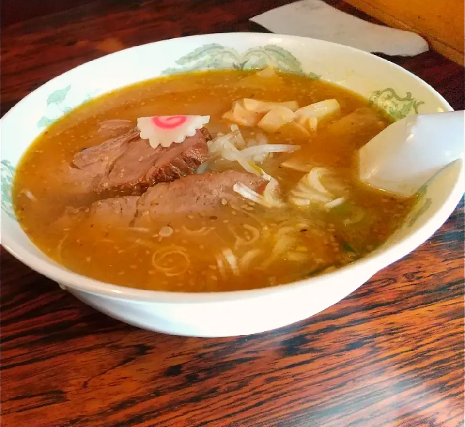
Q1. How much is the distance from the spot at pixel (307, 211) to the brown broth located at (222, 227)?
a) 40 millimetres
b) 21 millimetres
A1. a

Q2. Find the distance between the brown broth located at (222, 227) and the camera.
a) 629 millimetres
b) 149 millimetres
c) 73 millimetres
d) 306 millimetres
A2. d

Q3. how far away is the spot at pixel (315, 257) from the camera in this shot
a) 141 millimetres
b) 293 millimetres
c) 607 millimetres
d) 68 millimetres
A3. b

